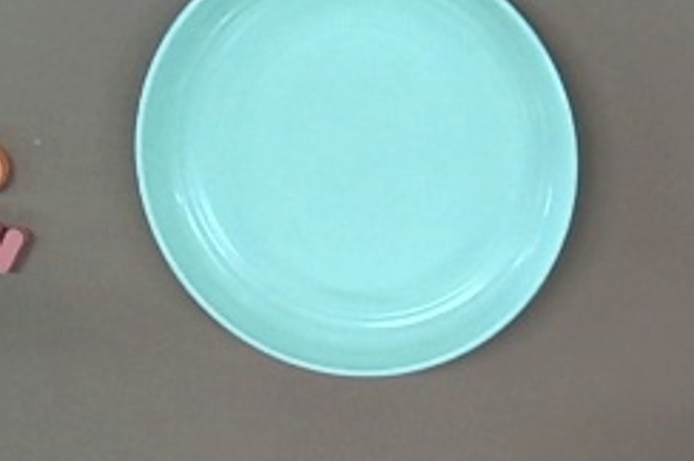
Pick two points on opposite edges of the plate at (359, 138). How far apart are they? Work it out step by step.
Actual size: about 19.7 cm
Opposite edges: (137, 155), (575, 155)
Size in pixels = 575 - 137 = 438 px
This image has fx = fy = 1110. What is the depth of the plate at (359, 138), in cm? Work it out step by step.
Depth = focal length * actual size / size in pixels = 1110 * 19.7 / 438 = 49.9 cm
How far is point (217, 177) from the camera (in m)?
0.517
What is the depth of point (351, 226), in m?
0.525
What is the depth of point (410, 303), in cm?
53.7
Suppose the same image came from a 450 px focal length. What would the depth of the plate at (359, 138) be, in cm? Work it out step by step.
Depth = focal length * actual size / size in pixels = 450 * 19.7 / 438 = 20.2 cm
